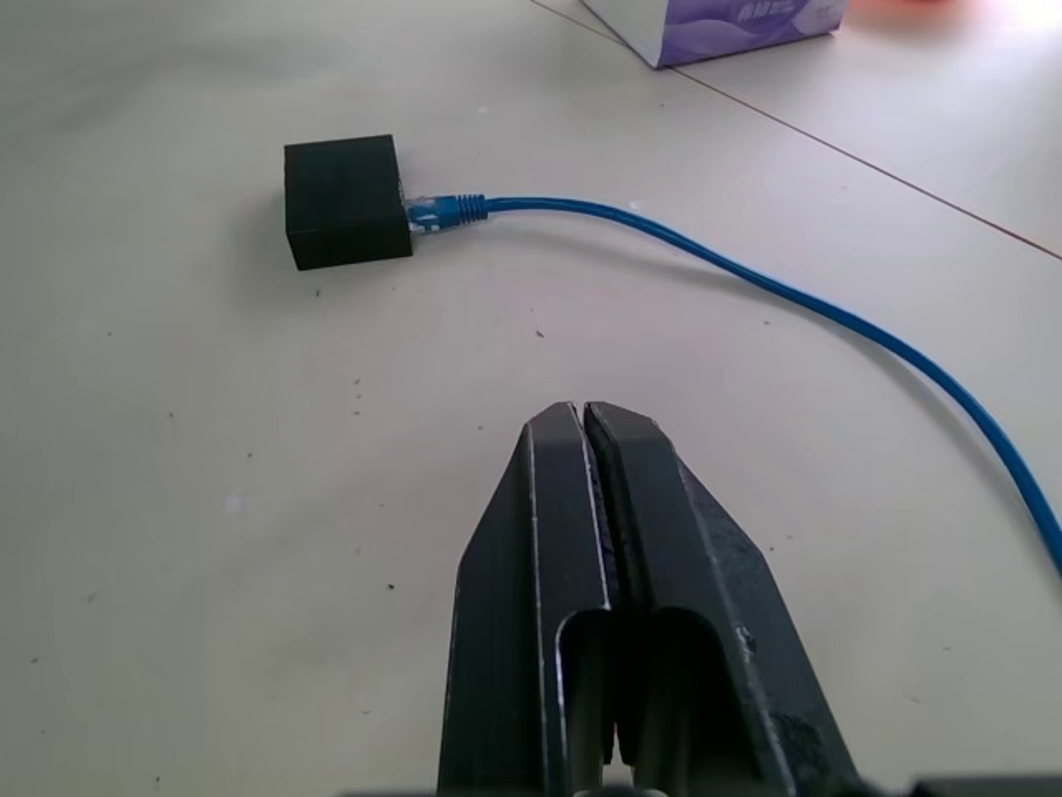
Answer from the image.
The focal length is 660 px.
How wide should I open the fingers to get around the box? Round it. -> Roughly 4 cm
How far are the box and the plug from each other? Round it. -> Roughly 3 cm
